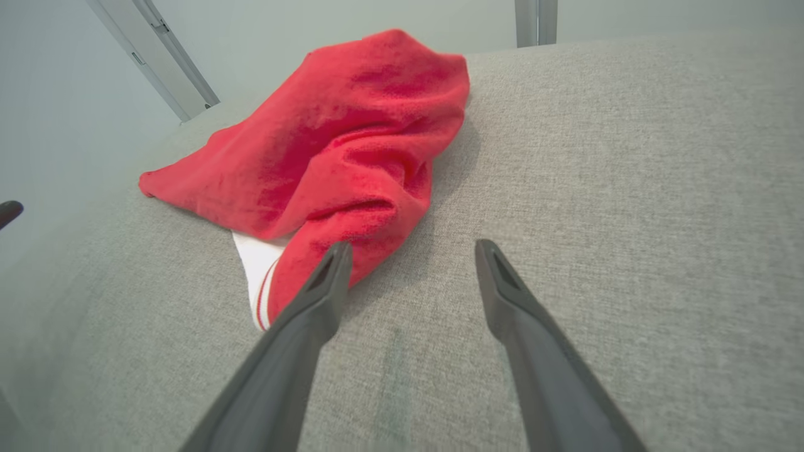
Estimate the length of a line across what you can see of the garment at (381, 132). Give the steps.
Physical size ≈ 17.6 cm
Edges: (242, 233), (466, 71)
Apparent size = √((466 - 242)² + (233 - 71)²) = 276 px
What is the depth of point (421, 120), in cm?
16.0
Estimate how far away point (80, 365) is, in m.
0.192
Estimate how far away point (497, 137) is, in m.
0.201
